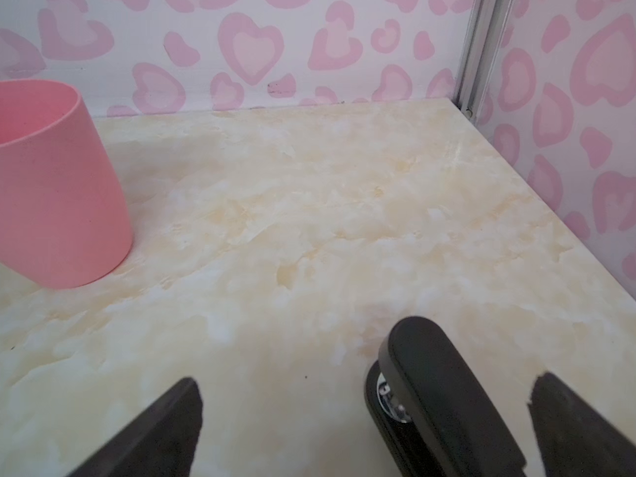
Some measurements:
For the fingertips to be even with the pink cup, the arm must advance 8.3 cm.
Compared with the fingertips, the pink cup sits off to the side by 16.2 cm left.
